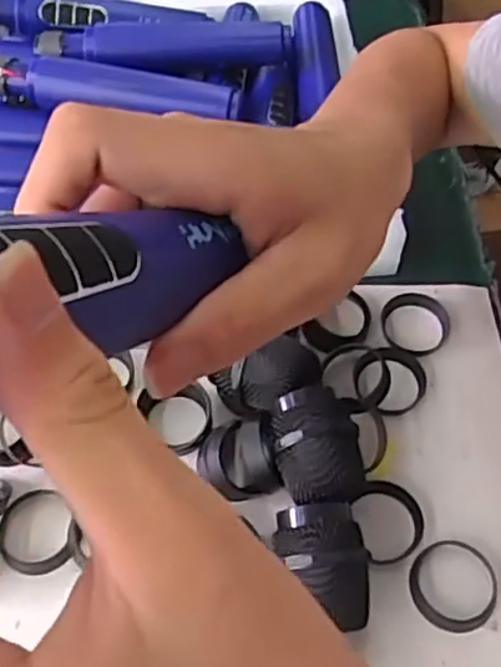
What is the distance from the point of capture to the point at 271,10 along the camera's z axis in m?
0.62

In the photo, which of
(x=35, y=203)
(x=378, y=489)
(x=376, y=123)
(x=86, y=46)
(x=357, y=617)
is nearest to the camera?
(x=35, y=203)

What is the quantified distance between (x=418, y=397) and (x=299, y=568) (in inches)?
5.78

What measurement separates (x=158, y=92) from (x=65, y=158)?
0.34 m

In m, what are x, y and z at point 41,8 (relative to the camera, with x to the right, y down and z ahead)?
(-0.162, -0.252, 0.555)

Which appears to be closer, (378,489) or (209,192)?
(209,192)

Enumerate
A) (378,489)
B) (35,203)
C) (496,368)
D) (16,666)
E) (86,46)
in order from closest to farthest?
(16,666), (35,203), (378,489), (496,368), (86,46)

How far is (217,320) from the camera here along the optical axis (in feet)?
0.65

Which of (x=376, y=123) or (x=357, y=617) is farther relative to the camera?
(x=357, y=617)

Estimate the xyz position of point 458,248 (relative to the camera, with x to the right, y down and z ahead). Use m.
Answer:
(0.149, -0.062, 0.529)

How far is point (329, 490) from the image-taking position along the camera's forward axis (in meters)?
0.39

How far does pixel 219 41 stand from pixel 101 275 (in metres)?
0.43

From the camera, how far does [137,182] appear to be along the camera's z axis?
199 mm

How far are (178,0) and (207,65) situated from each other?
0.382 feet

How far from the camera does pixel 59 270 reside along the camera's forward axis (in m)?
0.15

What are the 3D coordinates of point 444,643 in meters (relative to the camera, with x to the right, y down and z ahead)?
(0.097, 0.155, 0.391)

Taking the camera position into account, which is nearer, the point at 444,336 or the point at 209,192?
the point at 209,192

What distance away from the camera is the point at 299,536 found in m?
0.37

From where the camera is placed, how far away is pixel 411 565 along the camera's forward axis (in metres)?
0.41

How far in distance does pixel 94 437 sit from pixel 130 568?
0.02 meters

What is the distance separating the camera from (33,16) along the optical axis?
0.56 metres

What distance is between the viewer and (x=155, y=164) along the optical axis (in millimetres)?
196

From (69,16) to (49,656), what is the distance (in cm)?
54.1
